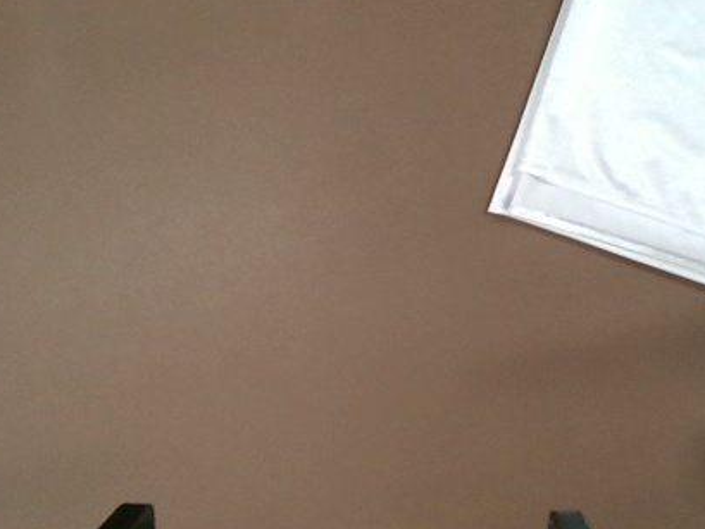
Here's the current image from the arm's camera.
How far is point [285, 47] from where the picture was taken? 606 mm
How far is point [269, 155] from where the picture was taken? 610 mm
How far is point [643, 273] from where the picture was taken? 580 mm
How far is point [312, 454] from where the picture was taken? 614 mm
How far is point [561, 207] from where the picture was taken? 579 mm
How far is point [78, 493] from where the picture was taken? 637 mm
